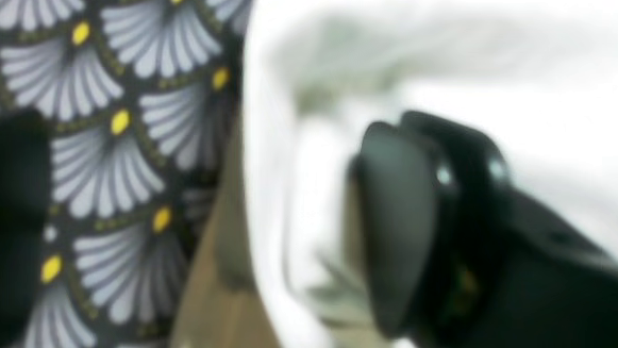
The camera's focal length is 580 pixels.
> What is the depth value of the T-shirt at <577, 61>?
0.146 metres.
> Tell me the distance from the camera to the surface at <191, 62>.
0.150 metres.
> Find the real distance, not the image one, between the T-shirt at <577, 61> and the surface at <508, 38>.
0.020 metres.
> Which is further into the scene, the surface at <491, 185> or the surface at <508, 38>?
The surface at <508, 38>.
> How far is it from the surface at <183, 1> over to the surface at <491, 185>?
0.104 metres.
